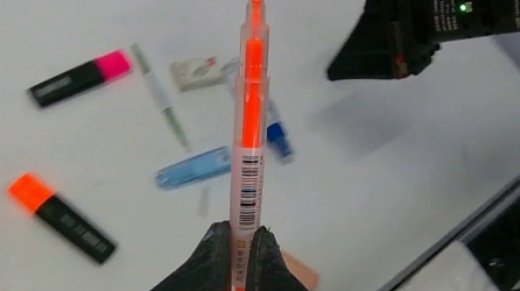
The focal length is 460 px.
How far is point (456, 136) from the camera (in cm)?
62.3
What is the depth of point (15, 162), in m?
0.421
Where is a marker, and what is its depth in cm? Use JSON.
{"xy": [27, 191], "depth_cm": 40.1}
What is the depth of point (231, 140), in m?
0.508
